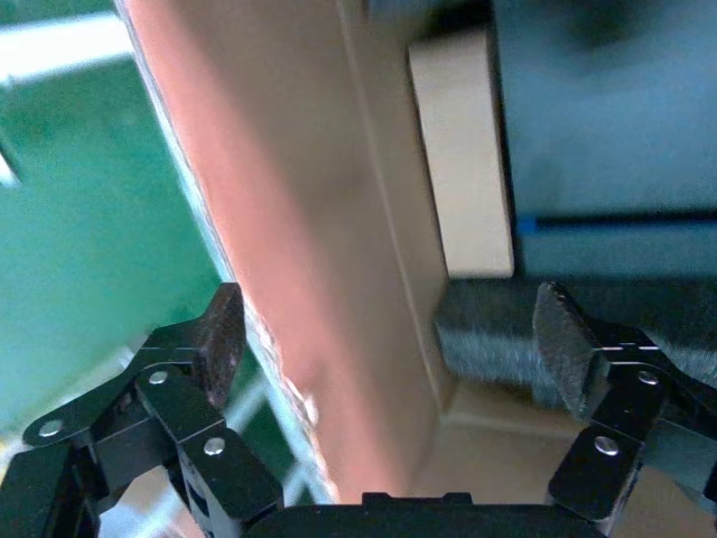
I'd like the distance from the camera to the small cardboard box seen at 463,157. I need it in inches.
14.8 in
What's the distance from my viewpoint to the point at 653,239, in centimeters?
36.6 cm
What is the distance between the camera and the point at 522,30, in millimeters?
332 mm
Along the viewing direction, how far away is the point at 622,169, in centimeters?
35.2 cm
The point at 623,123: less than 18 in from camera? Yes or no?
yes
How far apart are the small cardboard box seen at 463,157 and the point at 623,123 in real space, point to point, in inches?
4.3 in
